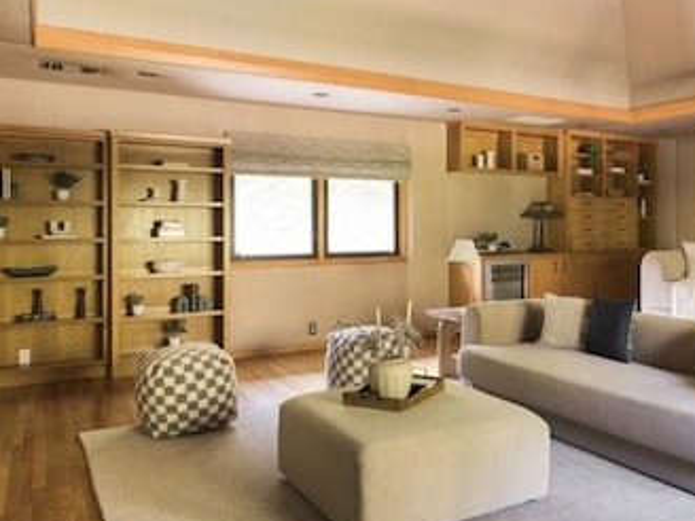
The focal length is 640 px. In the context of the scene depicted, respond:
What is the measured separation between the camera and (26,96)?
5.46m

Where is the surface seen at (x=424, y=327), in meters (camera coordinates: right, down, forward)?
(0.89, 0.74, 7.13)

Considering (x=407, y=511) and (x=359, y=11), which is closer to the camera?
(x=407, y=511)

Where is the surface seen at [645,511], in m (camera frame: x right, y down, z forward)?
(1.27, 1.06, 2.62)

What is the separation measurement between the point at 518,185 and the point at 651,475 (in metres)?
5.10

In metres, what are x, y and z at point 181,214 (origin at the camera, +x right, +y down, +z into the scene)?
(-1.44, -0.42, 5.96)

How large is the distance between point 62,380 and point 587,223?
19.0ft

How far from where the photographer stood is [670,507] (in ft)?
8.66

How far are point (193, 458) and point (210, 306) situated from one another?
8.24 ft

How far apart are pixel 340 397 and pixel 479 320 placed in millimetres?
1541

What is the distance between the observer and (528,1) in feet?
17.9

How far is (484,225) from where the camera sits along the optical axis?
739cm

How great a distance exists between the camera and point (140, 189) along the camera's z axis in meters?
5.78

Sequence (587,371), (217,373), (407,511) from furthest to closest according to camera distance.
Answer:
1. (217,373)
2. (587,371)
3. (407,511)

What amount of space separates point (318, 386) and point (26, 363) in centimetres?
227

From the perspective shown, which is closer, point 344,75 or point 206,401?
point 206,401

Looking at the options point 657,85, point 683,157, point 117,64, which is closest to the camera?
point 117,64

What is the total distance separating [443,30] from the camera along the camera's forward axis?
216 inches

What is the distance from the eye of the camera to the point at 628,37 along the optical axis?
6103 mm

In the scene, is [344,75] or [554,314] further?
[344,75]

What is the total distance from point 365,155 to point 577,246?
2.96 metres

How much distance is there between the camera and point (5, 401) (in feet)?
16.2

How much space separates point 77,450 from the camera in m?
3.80
